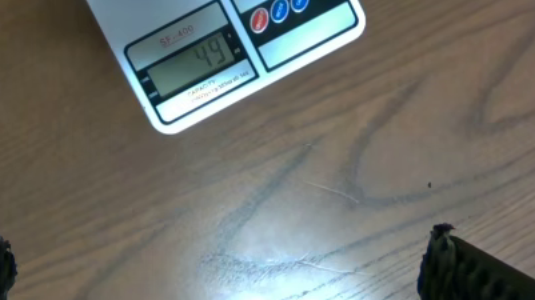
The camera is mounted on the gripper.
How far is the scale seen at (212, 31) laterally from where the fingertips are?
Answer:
left by 0.5 centimeters
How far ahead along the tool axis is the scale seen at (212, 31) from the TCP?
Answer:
19.2 centimeters
